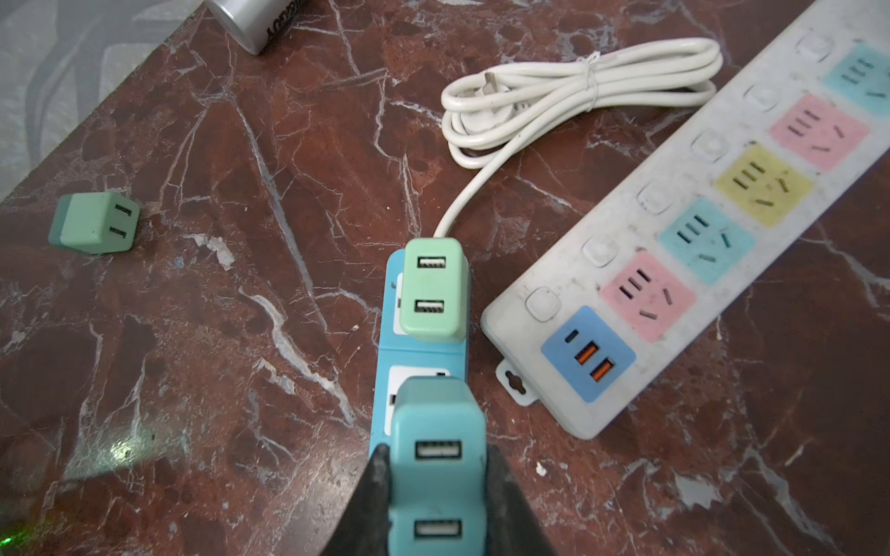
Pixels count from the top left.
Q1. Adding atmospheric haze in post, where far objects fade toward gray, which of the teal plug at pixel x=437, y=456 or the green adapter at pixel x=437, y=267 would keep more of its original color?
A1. the teal plug

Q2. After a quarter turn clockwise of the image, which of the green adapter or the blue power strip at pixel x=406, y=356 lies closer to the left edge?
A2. the blue power strip

